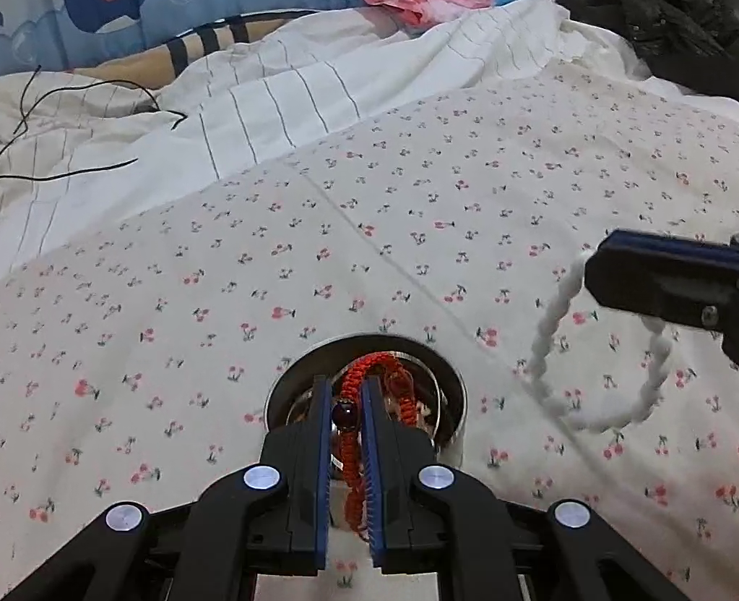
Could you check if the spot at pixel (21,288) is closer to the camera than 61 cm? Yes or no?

Yes.

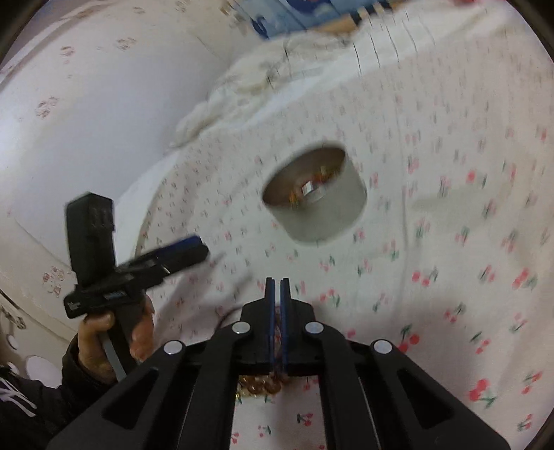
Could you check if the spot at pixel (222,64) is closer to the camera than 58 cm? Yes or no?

No.

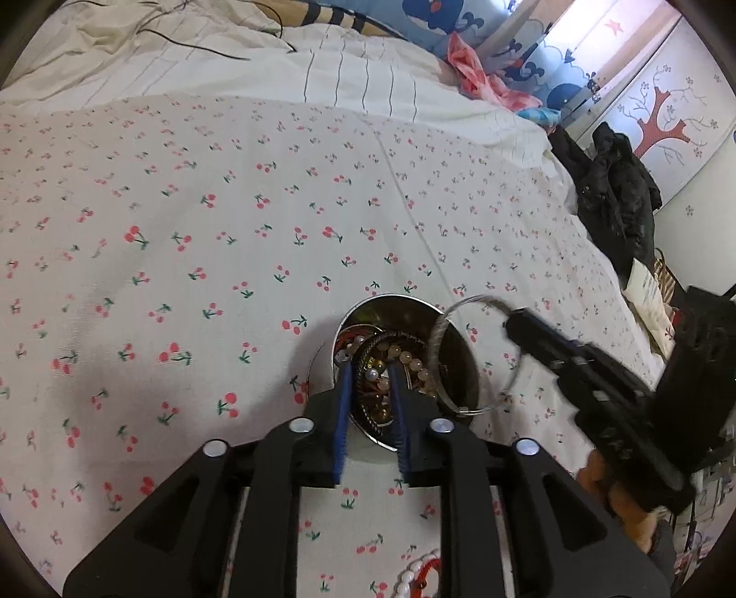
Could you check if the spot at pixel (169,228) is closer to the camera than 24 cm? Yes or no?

Yes.

